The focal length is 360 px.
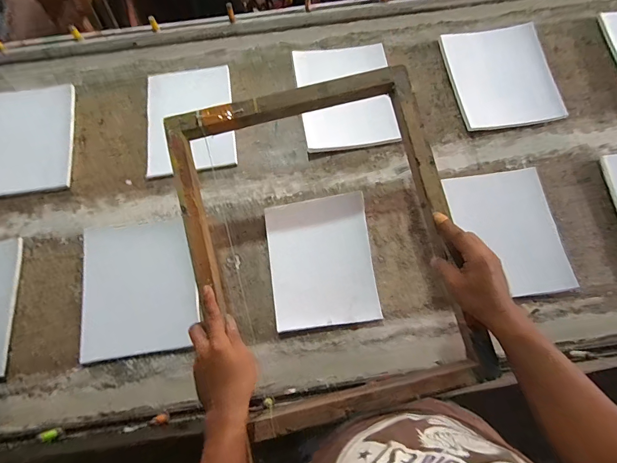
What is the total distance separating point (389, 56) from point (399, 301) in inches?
23.06

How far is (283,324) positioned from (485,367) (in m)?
0.353

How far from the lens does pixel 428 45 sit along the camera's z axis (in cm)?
87.9

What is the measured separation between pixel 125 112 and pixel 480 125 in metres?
0.822

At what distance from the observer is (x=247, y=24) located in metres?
0.886

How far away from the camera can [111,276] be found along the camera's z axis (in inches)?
28.31

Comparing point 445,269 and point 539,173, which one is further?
point 539,173

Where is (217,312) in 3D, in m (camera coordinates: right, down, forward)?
(-0.131, 0.116, 0.519)

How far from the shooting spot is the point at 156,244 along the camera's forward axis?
0.746 metres

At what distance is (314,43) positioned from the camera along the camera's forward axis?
2.900ft

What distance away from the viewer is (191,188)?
1.837 feet

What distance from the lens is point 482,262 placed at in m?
0.499

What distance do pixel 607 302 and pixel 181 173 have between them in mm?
815

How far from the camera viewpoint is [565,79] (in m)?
0.839

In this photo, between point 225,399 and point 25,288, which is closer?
point 225,399

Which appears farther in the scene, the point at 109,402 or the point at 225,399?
the point at 109,402

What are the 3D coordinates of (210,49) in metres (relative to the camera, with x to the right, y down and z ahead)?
(-0.241, -0.448, 0.892)

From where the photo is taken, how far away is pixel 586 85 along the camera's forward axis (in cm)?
82.4

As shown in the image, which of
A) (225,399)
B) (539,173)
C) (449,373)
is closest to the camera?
(225,399)

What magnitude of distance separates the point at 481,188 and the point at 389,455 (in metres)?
0.597

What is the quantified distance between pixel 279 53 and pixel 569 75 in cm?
68.2

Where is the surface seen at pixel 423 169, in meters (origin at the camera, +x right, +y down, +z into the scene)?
(0.176, -0.095, 0.557)

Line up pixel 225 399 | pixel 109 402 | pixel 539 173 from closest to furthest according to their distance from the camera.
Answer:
pixel 225 399
pixel 109 402
pixel 539 173
